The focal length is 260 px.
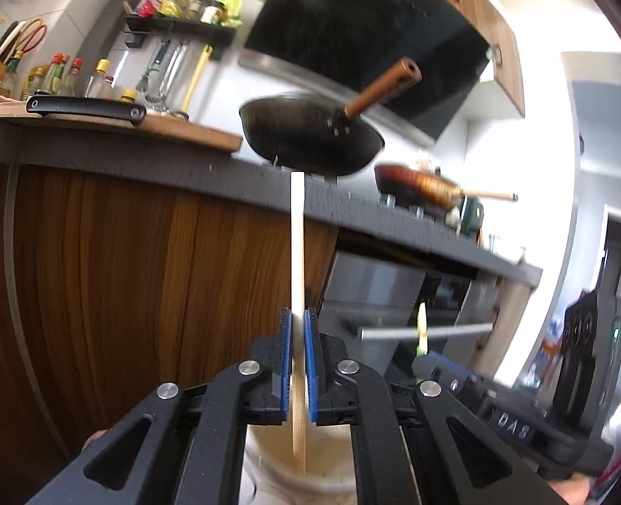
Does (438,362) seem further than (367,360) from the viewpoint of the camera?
No

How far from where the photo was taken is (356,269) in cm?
38.3

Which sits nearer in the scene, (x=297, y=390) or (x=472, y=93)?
(x=297, y=390)

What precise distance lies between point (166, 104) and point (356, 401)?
0.890 meters

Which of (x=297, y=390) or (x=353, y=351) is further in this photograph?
(x=353, y=351)

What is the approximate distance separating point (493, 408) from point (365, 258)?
308mm

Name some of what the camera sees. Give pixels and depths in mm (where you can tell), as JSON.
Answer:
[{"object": "cutting board", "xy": [108, 124], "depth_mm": 159}, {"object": "cream ceramic holder", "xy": [299, 477]}, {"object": "wooden chopstick", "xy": [298, 248], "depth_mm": 125}]

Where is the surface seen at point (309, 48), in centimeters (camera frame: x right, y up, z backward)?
(0.8, 66.6, -66.4)

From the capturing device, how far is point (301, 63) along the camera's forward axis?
27.63 inches

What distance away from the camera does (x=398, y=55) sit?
70.2cm

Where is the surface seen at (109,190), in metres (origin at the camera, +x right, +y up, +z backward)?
(-0.225, 0.071, -0.225)

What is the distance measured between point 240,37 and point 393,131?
71.8cm

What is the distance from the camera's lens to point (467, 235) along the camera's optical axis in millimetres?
1027

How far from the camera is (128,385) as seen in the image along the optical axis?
11.16 inches

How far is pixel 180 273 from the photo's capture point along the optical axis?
28.4 centimetres

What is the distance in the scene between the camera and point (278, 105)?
17.60 inches

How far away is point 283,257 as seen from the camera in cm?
33.2

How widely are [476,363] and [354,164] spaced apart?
2.402ft
